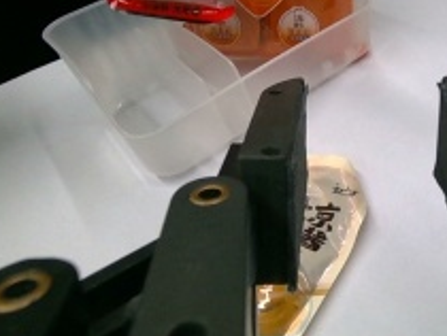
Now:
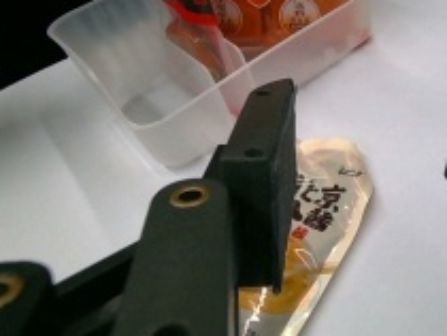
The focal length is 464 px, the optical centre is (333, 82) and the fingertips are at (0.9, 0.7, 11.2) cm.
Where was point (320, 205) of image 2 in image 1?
[314, 224]
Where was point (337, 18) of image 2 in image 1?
[336, 31]
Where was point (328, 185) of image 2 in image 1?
[323, 204]
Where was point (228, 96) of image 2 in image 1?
[224, 108]
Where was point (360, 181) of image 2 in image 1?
[355, 201]
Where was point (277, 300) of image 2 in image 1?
[267, 323]
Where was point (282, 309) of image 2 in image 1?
[271, 331]
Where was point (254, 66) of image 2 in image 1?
[250, 79]
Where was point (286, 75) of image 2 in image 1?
[295, 75]
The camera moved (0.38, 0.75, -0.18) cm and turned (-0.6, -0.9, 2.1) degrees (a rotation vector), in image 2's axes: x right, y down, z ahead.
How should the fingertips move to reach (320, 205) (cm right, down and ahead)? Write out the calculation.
Same point in image 1: (314, 224)
Lens distortion: small
Corrected for the turn = (314, 224) rotated by (0.6, 0.9, -2.1) degrees = (326, 219)
Disparity in y = 219 - 205 = 14 px
Pixels from centre = 219 - 82 = 137 px
Depth = (focal length * move down - pixels from centre * move ahead) / disparity = (464 * 0.75 - 137 * (-0.18)) / 14 = (348 - (-24.66)) / 14 = 372.66 / 14 = 26.6 cm
Right of the camera = (x - centre x) * depth / focal length = (320 - 333) * 26.6 / 464 = -0.7 cm
Down from the camera = (y - centre y) * depth / focal length = (205 - 82) * 26.6 / 464 = 7.1 cm
Offset = (right, down, depth) - fingertips = (-0.7, 7.1, 26.6) - (0.9, 0.7, 11.2) = (-1.6, 6.4, 15.4) cm
Between the fingers? no
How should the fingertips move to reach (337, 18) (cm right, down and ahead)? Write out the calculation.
Same point in image 1: (336, 31)
Lens distortion: small
Corrected for the turn = (336, 31) rotated by (0.6, 0.9, -2.1) degrees = (341, 26)
Disparity in y = 26 - 18 = 8 px, too small to triangulate
Estimated depth: about 37.0 cm
Right of the camera = (x - centre x) * depth / focal length = (337 - 333) * 37.0 / 464 = 0.3 cm
Down from the camera = (y - centre y) * depth / focal length = (18 - 82) * 37.0 / 464 = -5.1 cm
Offset = (right, down, depth) - fingertips = (0.3, -5.1, 37.0) - (0.9, 0.7, 11.2) = (-0.6, -5.8, 25.8) cm
Between the fingers? no
